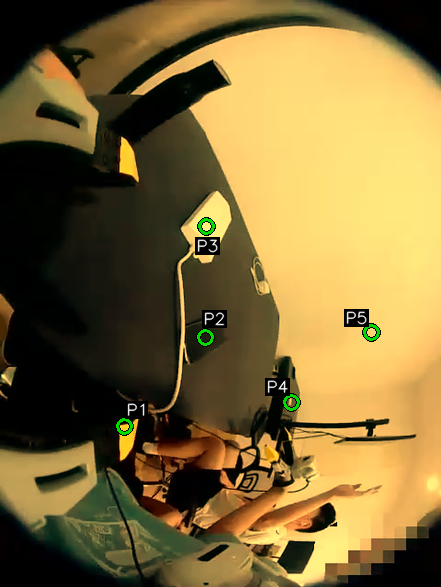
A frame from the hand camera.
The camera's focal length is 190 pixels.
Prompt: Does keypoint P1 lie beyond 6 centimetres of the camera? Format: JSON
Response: {"answer": true}

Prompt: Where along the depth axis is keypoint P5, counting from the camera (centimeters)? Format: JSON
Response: {"answer_cm": 94.8}

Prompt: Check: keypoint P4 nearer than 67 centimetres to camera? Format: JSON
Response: {"answer": false}

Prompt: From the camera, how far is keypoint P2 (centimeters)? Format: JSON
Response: {"answer_cm": 42.9}

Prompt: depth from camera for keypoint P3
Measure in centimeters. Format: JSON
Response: {"answer_cm": 40.5}

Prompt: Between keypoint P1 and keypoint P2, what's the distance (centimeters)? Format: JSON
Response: {"answer_cm": 34.9}

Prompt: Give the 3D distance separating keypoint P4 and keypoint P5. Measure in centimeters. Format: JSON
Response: {"answer_cm": 98.8}

